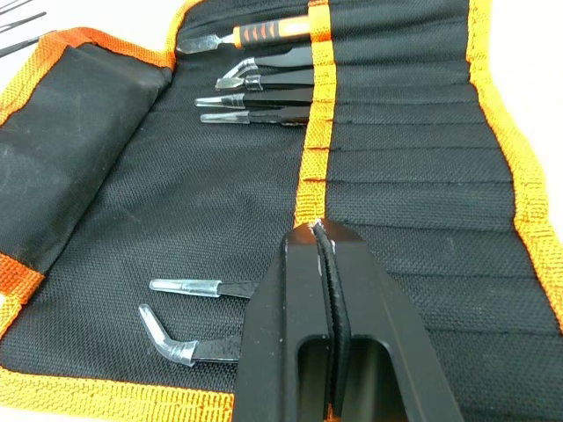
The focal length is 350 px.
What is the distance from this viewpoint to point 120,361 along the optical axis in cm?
9.0

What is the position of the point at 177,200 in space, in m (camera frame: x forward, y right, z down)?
(0.125, -0.038, -0.002)

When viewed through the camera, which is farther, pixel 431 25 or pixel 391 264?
pixel 431 25

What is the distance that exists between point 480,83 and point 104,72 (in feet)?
0.539

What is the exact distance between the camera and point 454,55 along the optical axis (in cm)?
14.5

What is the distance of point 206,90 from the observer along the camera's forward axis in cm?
16.8

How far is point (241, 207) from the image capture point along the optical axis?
11.7 centimetres

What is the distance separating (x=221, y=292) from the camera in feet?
0.318

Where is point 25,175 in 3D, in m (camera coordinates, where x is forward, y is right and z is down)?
(0.118, -0.088, -0.011)

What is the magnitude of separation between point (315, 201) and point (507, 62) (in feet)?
0.352

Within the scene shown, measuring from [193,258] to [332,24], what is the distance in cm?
12.4

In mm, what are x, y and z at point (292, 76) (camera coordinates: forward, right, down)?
(156, 5, -60)

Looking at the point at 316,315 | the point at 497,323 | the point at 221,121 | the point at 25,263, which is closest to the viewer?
the point at 316,315

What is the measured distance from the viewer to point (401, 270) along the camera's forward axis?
3.67 inches

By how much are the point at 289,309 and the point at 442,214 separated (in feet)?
0.208

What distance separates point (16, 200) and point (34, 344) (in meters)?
0.049

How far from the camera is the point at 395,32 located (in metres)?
0.153

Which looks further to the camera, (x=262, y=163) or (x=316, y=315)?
(x=262, y=163)

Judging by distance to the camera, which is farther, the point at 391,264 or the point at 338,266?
the point at 391,264

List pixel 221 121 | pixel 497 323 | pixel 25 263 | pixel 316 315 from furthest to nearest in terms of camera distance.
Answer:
pixel 221 121
pixel 25 263
pixel 497 323
pixel 316 315

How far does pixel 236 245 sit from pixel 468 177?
7.5cm

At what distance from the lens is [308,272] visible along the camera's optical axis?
6.9 cm

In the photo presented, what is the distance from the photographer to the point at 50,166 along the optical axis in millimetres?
123
